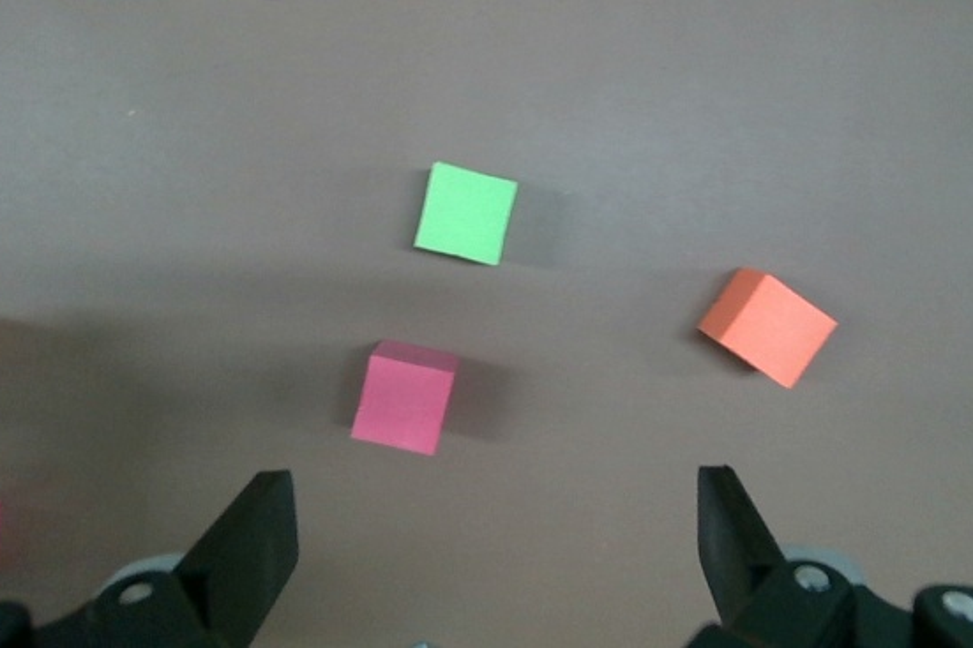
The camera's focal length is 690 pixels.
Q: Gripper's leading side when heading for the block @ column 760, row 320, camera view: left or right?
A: right
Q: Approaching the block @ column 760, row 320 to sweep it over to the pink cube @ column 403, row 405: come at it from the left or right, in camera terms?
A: right
